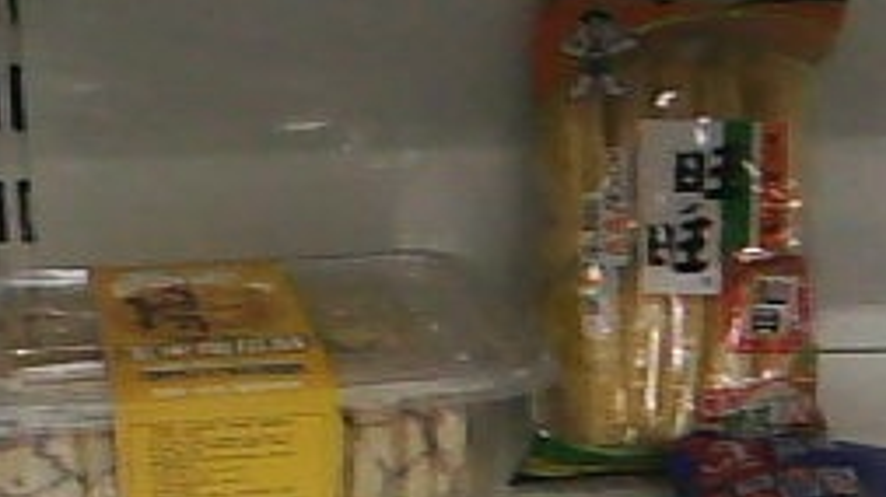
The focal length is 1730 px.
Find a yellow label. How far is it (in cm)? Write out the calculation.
Position in the image: (225, 393)
Endpoints: (116, 445), (342, 420)
Size in pixels = sqrt((342 - 116)^2 + (445 - 420)^2) = 227 px
Physical size: about 7.4 cm
Depth = focal length * physical size / size in pixels = 1730 * 7.4 / 227 = 56.4 cm
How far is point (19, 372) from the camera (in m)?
0.583
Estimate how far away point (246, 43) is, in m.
0.727
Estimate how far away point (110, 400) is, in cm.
55.9
